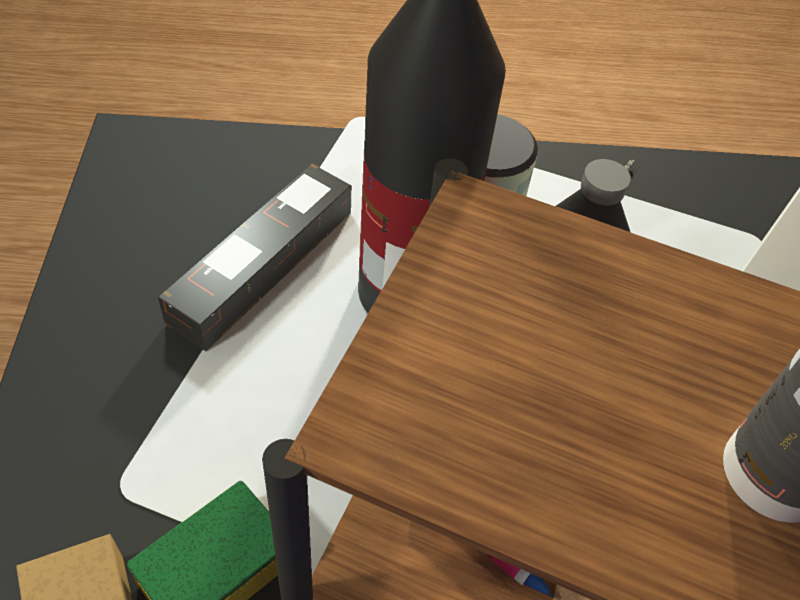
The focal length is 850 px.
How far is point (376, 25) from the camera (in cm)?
231.2
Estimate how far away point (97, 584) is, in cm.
51.6
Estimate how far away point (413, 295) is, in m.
0.449
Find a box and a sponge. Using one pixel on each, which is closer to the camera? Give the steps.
Box: pixel (255, 257), depth ≈ 68.5 cm
Sponge: pixel (211, 552), depth ≈ 53.7 cm
Comparison: 53.7 < 68.5
Answer: sponge
